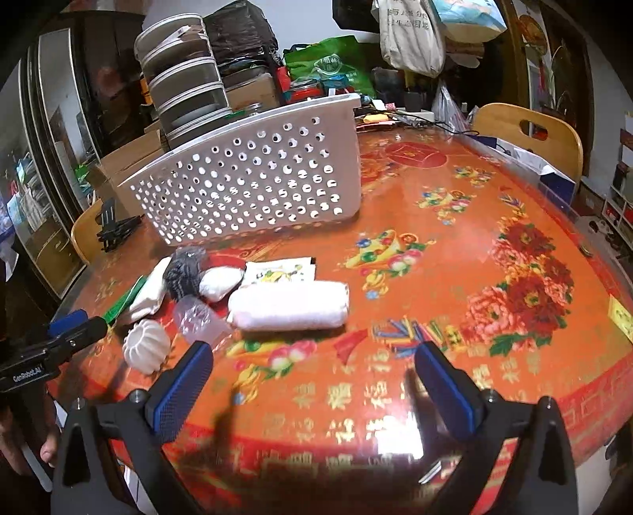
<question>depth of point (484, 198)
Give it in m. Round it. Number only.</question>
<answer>0.23</answer>
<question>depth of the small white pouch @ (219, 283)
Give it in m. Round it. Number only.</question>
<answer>0.19</answer>
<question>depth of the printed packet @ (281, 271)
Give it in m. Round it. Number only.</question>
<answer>0.20</answer>
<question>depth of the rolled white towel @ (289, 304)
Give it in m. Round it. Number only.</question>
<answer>0.15</answer>
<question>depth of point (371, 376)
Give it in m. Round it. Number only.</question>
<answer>0.13</answer>
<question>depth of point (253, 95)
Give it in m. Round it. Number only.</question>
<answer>0.85</answer>
